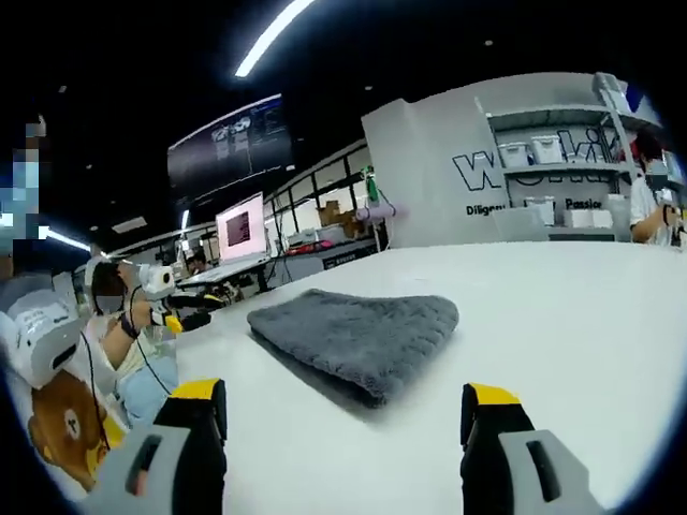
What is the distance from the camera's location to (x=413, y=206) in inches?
103.42

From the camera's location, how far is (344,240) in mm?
2863

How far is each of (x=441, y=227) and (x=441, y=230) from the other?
0.084 feet

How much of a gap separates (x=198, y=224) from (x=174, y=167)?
552.0 centimetres

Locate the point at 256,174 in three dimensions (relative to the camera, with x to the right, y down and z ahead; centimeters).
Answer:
(-31.9, -36.4, 71.0)

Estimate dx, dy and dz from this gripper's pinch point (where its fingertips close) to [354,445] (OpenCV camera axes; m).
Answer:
(-0.004, 0.082, 0.017)

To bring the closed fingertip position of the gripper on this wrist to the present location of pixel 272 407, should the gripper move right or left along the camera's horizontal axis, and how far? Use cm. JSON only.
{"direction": "left", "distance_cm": 9.0}

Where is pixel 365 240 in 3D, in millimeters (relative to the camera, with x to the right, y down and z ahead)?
(250, -425, 2749)

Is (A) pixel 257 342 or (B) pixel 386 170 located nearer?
(A) pixel 257 342

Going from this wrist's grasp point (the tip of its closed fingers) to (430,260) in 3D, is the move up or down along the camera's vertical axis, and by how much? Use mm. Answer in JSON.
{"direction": "up", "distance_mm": 111}

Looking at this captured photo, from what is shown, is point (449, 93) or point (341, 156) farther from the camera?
point (341, 156)

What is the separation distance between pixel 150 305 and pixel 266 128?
0.69 m

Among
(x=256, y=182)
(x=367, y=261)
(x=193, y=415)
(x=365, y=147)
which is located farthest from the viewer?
(x=365, y=147)

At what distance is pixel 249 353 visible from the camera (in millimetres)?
345

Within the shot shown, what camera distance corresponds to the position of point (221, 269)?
0.72m

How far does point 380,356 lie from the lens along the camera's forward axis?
200mm

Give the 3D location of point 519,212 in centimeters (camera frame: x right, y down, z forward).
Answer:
(112.1, -40.5, 110.3)

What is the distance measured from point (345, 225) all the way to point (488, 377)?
2.81 metres

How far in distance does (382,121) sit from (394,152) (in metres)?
0.52

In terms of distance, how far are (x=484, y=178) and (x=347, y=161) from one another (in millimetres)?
2549

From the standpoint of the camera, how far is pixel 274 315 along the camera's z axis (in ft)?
1.34

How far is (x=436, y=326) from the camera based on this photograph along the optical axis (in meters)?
0.23

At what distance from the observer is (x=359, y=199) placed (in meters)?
3.80

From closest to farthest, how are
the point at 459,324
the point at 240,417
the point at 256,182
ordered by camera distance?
the point at 240,417
the point at 459,324
the point at 256,182

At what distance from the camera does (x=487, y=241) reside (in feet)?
6.97

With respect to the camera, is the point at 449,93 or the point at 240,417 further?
the point at 449,93

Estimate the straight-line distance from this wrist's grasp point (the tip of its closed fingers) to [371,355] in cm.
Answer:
8.0
